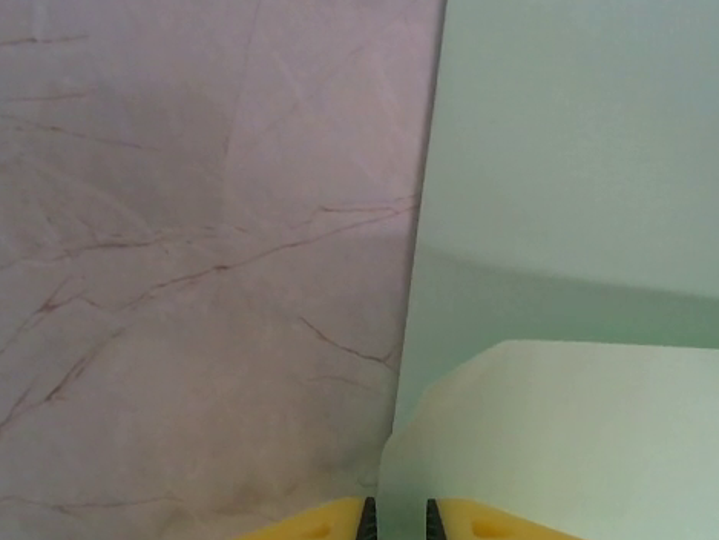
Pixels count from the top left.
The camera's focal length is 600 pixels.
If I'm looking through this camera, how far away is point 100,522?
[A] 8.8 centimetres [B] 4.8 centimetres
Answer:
[A]
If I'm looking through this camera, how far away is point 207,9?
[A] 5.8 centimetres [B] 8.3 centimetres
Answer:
[B]
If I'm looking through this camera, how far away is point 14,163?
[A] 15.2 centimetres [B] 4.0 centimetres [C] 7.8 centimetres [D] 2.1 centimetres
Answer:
[C]
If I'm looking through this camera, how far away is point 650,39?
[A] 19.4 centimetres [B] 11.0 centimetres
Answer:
[B]
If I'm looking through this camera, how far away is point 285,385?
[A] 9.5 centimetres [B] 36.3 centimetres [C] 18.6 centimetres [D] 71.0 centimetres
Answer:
[A]
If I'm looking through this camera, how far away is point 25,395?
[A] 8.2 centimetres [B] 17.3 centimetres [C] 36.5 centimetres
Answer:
[A]
